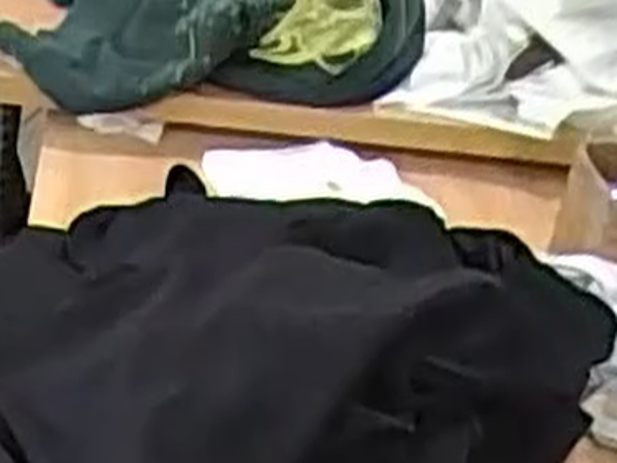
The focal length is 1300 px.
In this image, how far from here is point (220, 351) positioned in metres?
0.724

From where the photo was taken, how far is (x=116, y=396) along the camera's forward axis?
706 millimetres

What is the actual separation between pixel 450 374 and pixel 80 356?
0.711 ft

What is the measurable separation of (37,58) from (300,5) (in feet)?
0.754

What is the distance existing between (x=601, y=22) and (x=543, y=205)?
16.8 cm

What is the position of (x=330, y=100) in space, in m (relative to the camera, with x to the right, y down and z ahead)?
(0.018, -0.110, 1.093)

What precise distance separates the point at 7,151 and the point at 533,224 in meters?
0.963

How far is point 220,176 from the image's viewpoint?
111.6 cm

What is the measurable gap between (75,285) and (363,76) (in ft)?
1.269

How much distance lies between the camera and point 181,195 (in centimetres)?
93.7

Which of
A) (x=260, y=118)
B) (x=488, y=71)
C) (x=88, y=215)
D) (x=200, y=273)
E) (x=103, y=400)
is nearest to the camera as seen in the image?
(x=103, y=400)

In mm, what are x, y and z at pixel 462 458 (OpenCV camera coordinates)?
(83, 123, 720)

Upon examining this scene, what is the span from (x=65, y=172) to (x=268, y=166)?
0.181 m

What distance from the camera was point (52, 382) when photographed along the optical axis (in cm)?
74.6

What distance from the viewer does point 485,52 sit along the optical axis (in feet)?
4.071

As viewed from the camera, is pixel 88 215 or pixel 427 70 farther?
pixel 427 70

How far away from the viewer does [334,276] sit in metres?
0.797

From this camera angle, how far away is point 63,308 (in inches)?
32.53

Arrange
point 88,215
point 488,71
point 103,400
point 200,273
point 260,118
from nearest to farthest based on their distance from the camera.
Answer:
point 103,400, point 200,273, point 88,215, point 260,118, point 488,71

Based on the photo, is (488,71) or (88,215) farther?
(488,71)

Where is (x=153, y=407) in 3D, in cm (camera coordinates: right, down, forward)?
(-8.2, 9.3, 68.9)

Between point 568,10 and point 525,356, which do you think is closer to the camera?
point 525,356

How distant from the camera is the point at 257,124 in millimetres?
1089
